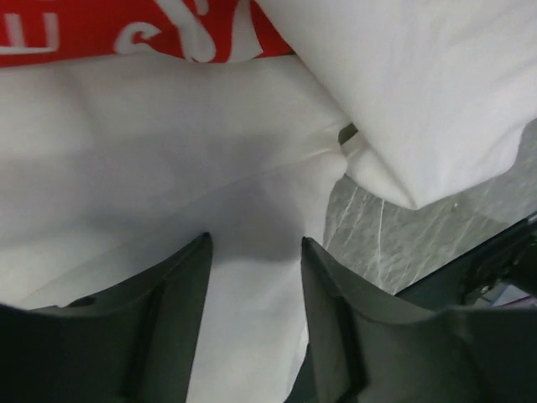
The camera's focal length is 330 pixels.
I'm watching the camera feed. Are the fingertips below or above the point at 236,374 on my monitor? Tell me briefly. In the picture, the fingertips are above the point at 236,374.
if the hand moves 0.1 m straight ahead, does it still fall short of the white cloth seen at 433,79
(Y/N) N
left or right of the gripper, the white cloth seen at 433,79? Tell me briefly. Measured against the claw, the white cloth seen at 433,79 lies right.
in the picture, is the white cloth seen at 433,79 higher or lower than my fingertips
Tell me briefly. In the picture, the white cloth seen at 433,79 appears higher than the fingertips.
